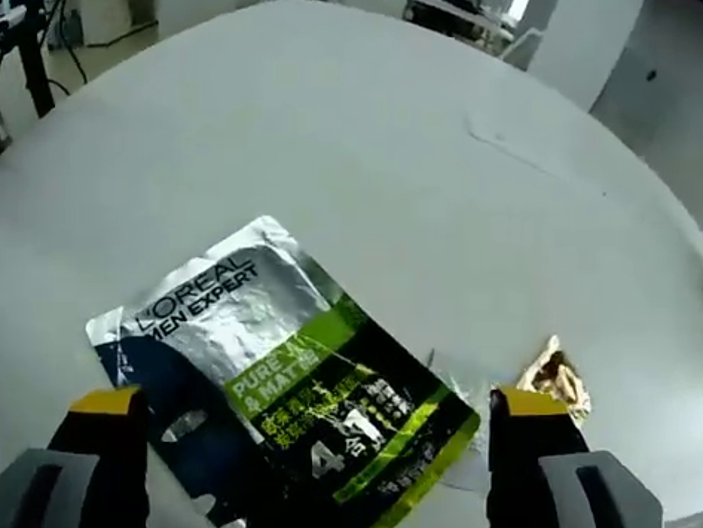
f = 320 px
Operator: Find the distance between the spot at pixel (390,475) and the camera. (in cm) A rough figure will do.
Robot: 11cm
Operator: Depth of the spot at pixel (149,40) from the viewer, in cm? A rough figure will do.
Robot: 185cm
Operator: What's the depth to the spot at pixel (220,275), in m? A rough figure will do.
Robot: 0.15m
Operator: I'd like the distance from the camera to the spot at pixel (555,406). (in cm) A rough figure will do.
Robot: 8cm
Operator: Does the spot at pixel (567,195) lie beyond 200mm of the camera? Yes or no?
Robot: yes
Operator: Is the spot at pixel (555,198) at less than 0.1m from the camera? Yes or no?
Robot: no
